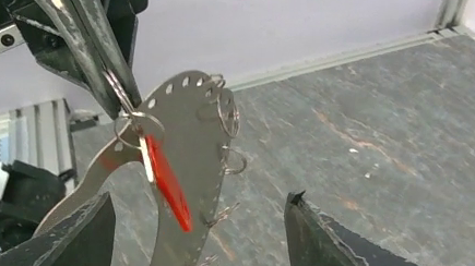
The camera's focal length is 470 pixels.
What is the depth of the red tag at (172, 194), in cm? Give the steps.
True size ≈ 3.6 cm
Edge pixels: (144, 137), (190, 230)
Size in the image = √((190 - 144)² + (230 - 137)²) = 104 px
Distance from the camera = focal length · true size / size in the image = 470 · 3.6 / 104 = 16.3 cm
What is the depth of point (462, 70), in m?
0.76
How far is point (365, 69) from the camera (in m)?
0.78
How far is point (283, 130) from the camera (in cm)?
69.8
